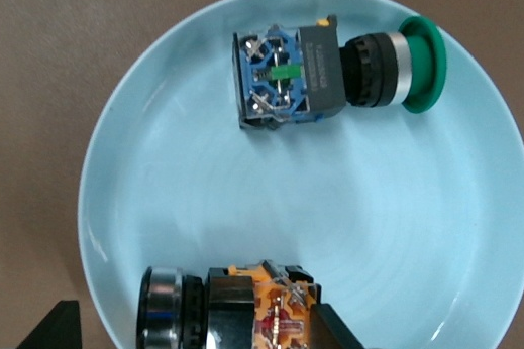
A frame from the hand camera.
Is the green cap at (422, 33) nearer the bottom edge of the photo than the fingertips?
no
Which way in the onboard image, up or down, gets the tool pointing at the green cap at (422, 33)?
up
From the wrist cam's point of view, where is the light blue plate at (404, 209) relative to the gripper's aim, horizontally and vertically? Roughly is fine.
9 cm to the right, 4 cm up
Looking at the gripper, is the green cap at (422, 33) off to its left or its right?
right
